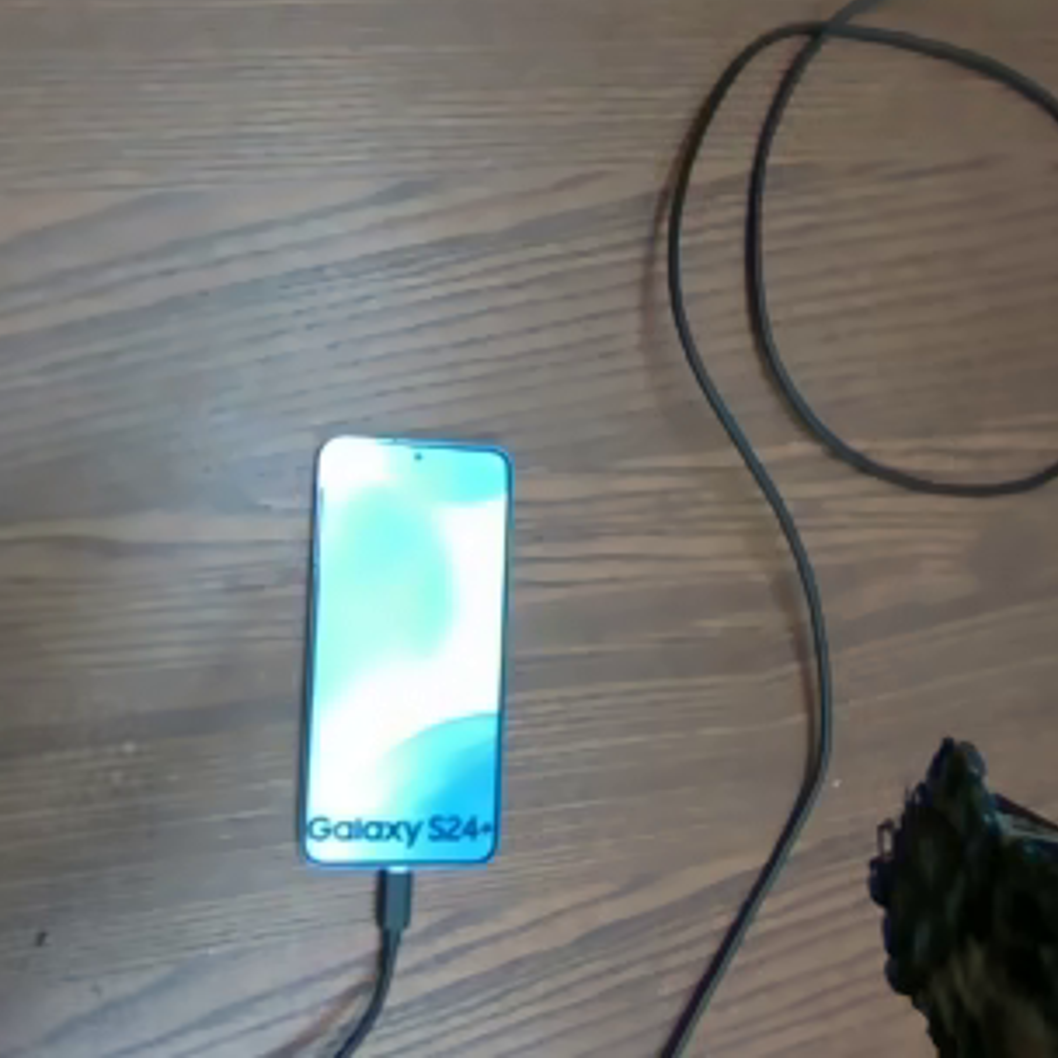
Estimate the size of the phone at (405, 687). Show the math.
True size ≈ 15.7 cm
Edge pixels: (397, 865), (417, 444)
Size in pixels = √((417 - 397)² + (865 - 444)²) = 421 px
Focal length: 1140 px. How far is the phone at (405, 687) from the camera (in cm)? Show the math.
Distance = focal length × true size / size in pixels = 1140 × 15.7 / 421 = 42.5 cm
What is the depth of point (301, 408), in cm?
43.4
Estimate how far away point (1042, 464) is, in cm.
50.2
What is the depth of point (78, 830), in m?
0.41
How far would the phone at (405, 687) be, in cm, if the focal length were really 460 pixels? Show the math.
Distance = focal length × true size / size in pixels = 460 × 15.7 / 421 = 17.2 cm
